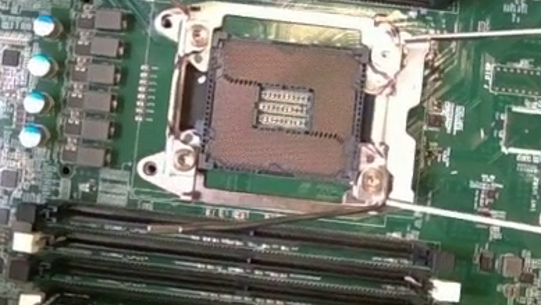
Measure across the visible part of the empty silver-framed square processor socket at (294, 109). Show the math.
Actual span ≈ 8.7 cm
Edges: (170, 97), (406, 120)
Apparent span = sqrt((406 - 170)^2 + (120 - 97)^2) = 237 px
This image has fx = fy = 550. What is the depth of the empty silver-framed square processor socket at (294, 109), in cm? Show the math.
Distance from the camera = focal length * actual span / apparent span = 550 * 8.7 / 237 = 20.2 cm
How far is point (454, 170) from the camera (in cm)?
20.7
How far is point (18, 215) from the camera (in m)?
0.192
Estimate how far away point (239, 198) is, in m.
0.208
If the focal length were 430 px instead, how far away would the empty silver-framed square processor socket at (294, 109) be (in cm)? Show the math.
Distance from the camera = focal length * actual span / apparent span = 430 * 8.7 / 237 = 15.8 cm
